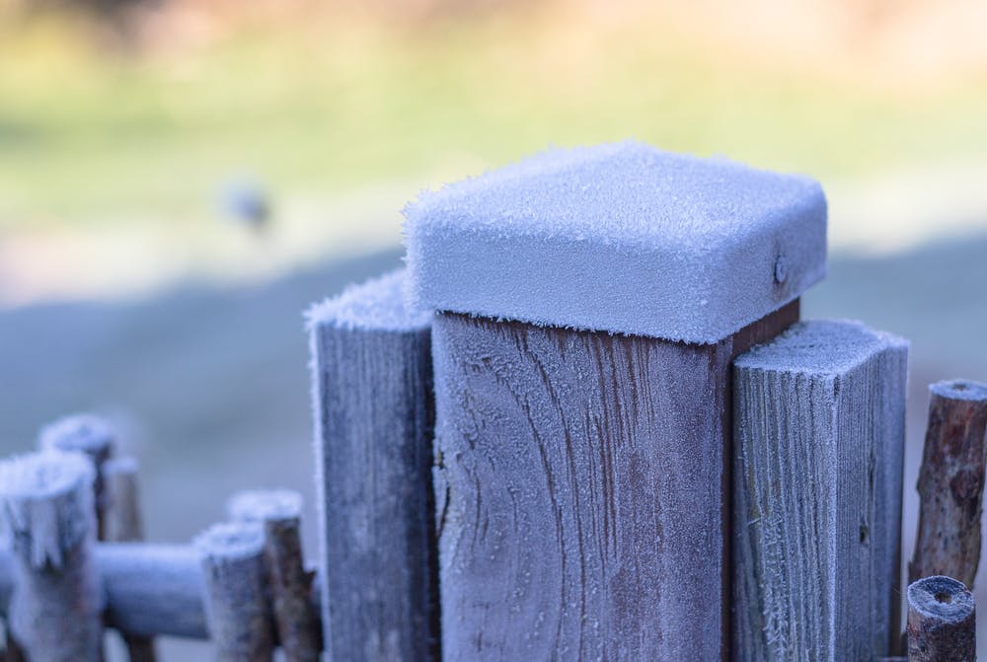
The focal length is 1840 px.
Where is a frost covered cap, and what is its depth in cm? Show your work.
Pixel: (618, 243)
Opposite edges: (408, 246), (825, 240)
Size in pixels = √((825 - 408)² + (246 - 240)²) = 417 px
Real size ≈ 14.0 cm
Distance = focal length · real size / size in pixels = 1840 · 14.0 / 417 = 61.8 cm
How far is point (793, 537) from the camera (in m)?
0.626
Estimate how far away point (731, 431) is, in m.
0.628
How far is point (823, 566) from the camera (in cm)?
62.5
